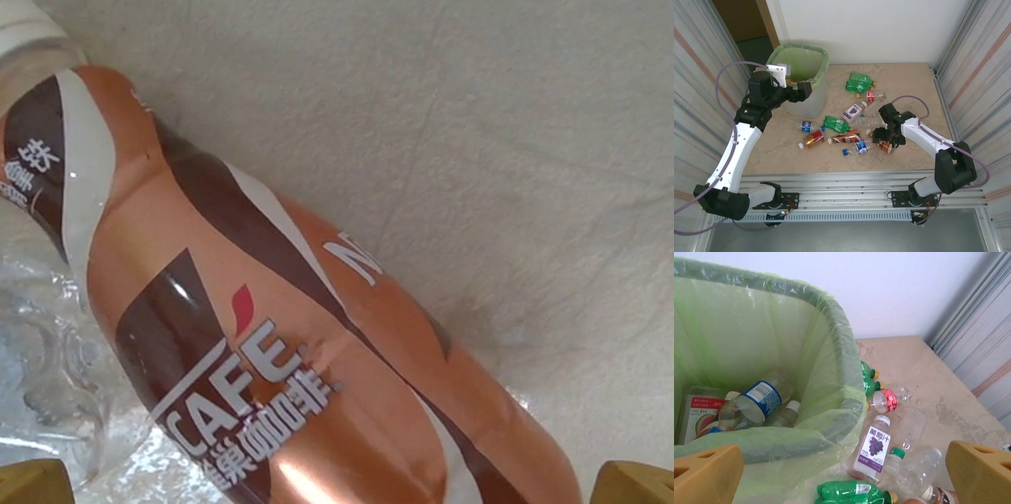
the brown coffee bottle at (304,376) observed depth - 9.5 cm
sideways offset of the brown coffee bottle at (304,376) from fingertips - 0.5 cm to the left
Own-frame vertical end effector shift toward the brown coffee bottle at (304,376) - up
